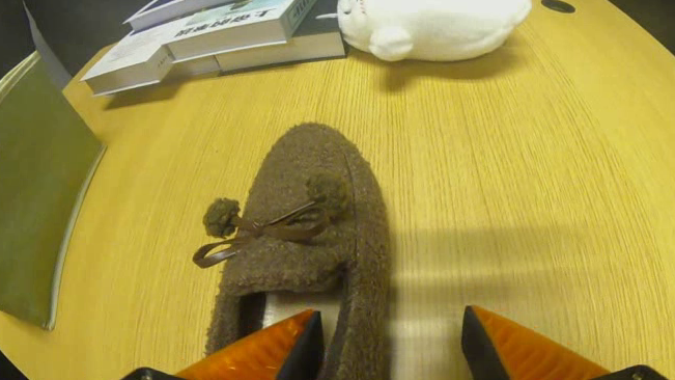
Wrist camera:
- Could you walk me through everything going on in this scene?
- A fuzzy brown slipper with a ribbon bow and two pom-poms lies on a light wood-grain table, with the gripper's orange and black fingers reaching in from the bottom edge. Behind it are some stacked books and a white plush toy. A green item with a pale edge stands at the left.
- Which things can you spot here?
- I can spot a brown slipper, a few books, a white plush toy, a green item with a pale edge, a wood-grain table and two orange and black gripper fingers.
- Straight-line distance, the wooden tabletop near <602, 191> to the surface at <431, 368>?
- 7.3 inches
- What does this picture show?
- It shows a gripper's view of a fuzzy brown slipper on a light wood-grain table, with books and a white plush toy behind it.
